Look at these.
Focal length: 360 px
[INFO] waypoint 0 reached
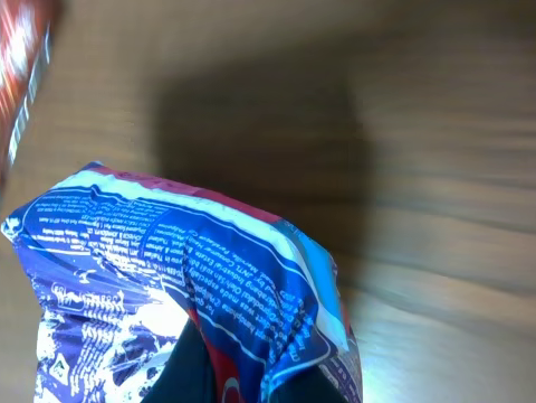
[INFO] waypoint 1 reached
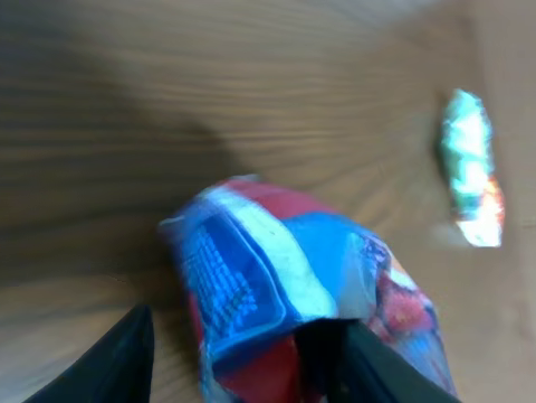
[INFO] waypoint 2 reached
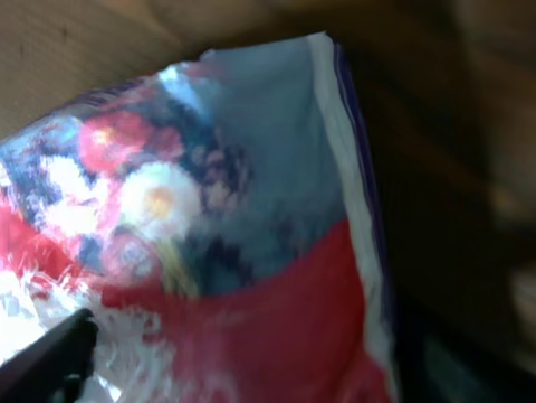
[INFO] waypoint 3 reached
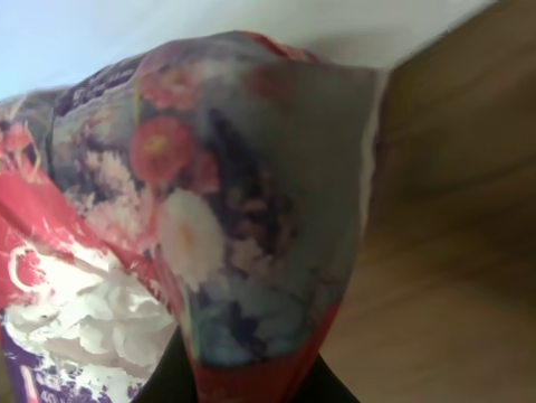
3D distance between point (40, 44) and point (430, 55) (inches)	10.5
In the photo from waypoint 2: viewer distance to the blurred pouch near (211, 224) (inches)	3.0
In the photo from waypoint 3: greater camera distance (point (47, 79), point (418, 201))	point (418, 201)
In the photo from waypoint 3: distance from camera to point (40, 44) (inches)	6.8
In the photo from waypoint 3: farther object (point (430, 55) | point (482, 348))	point (430, 55)
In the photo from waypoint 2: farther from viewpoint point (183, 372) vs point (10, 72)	point (10, 72)
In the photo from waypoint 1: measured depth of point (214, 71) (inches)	8.2
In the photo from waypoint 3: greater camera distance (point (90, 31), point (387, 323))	point (387, 323)
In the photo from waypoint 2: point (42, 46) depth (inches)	5.9
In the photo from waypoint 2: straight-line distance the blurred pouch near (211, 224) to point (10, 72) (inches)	6.6
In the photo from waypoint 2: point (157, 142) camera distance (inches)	3.0
